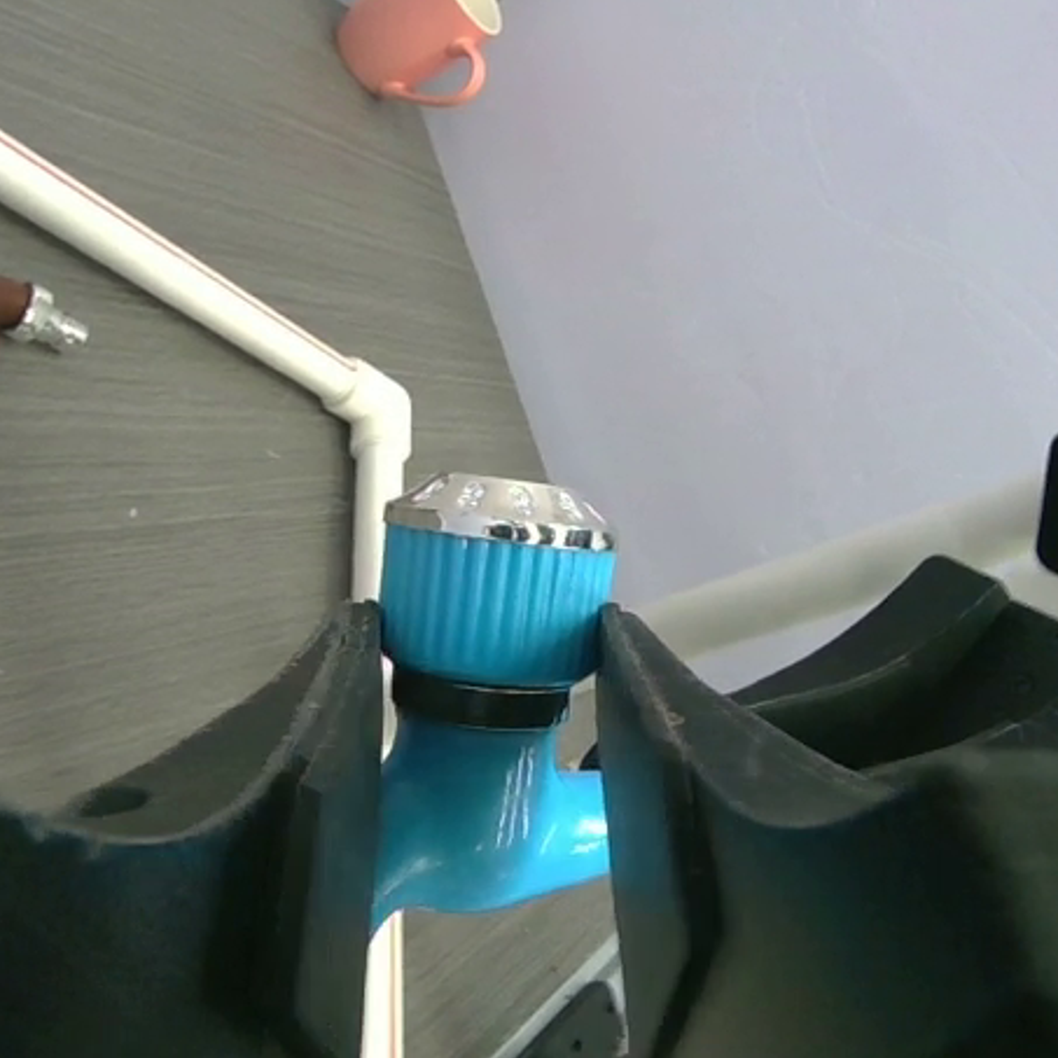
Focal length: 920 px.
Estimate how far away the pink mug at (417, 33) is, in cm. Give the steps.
Physical size: about 12.0 cm
Endpoints: (337, 33), (496, 33)
Size in pixels = 496 - 337 = 159 px
Distance from the camera = focal length * physical size / size in pixels = 920 * 12.0 / 159 = 69.4 cm
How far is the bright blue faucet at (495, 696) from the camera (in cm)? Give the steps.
Physical size: about 6.8 cm
Endpoints: (491, 909), (500, 480)
Size in pixels = sqrt((500 - 491)^2 + (909 - 480)^2) = 429 px
Distance from the camera = focal length * physical size / size in pixels = 920 * 6.8 / 429 = 14.6 cm
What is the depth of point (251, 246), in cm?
51.7
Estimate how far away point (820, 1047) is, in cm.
5.7
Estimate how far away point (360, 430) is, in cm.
51.8
